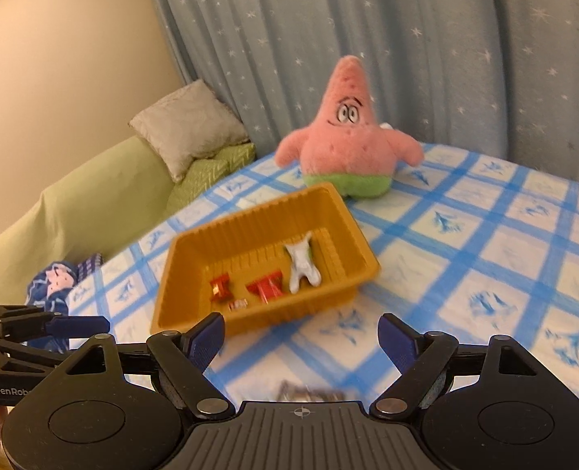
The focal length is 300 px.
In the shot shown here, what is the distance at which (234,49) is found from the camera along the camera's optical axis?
110.2 cm

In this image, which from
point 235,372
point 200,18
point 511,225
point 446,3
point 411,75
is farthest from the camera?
point 200,18

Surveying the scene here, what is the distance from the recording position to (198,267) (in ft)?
1.606

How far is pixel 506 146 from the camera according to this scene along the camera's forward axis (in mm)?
506

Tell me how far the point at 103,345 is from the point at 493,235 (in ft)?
1.484

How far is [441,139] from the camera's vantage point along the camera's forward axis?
67.5cm

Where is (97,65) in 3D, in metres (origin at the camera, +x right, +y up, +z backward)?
(-1.020, 0.903, -1.191)

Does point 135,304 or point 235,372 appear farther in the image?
point 135,304

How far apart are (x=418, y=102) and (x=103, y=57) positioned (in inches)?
60.56

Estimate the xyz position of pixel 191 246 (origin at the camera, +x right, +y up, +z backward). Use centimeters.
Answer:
(-16.1, -1.8, -48.4)

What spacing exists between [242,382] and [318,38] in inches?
34.25

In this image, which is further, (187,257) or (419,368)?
(187,257)

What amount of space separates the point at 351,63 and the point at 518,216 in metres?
0.356

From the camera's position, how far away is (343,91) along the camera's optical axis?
454 millimetres

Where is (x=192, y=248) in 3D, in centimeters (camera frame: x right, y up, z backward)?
(-15.9, -2.2, -48.5)

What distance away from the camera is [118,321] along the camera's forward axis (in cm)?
45.1

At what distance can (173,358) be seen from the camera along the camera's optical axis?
76 mm

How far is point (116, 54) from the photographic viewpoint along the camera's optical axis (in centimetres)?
123.7

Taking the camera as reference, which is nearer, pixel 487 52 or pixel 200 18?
pixel 487 52

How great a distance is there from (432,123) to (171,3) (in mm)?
1404

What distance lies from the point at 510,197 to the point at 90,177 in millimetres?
1524

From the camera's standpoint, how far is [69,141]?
122.0 cm

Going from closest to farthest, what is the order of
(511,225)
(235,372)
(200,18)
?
(235,372) < (511,225) < (200,18)
